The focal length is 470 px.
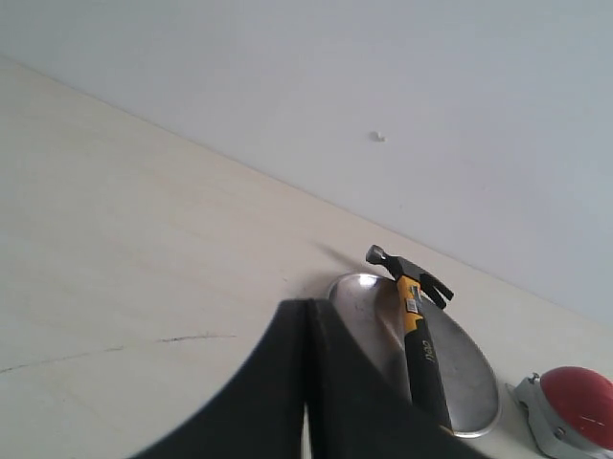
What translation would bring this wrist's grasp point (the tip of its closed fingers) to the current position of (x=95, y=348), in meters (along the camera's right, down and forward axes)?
(-0.145, 0.064, 0.206)

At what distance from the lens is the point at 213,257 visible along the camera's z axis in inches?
18.38

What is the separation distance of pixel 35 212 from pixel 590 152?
65.5 centimetres

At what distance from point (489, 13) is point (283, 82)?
0.842 feet

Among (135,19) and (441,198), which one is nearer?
(135,19)

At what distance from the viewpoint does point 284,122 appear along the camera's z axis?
0.638m

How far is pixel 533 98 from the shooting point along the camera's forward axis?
1.975 feet

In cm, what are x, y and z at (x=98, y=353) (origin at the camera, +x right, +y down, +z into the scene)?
(-14.1, 9.9, 32.3)

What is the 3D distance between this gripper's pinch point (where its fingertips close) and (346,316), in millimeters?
369

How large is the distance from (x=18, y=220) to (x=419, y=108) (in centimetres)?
46.6

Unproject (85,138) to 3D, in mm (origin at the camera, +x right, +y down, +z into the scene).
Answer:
(-250, -80, 542)

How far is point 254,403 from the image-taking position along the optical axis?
72 mm

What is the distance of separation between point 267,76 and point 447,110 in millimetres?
237

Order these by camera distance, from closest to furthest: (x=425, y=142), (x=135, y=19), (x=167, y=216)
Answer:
(x=167, y=216)
(x=135, y=19)
(x=425, y=142)

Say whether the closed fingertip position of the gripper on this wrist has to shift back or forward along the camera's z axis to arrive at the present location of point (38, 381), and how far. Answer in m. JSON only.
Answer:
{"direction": "forward", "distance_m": 0.170}

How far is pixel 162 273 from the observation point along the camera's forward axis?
0.415 meters

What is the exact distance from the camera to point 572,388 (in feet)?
1.500

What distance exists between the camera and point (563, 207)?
2.224 ft

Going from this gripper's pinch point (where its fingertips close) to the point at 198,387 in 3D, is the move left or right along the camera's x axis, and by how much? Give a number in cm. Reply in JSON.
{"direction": "left", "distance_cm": 7.7}

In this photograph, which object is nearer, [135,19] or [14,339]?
[14,339]

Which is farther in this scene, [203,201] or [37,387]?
[203,201]

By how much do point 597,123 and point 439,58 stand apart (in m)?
0.226

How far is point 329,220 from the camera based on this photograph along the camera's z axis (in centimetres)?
65.2

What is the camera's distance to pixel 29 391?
0.282m

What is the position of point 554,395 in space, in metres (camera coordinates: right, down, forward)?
(0.239, 0.180, 0.457)

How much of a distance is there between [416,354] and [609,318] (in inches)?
21.62

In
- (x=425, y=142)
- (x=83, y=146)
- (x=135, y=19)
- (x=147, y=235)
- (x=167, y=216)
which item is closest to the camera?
(x=147, y=235)
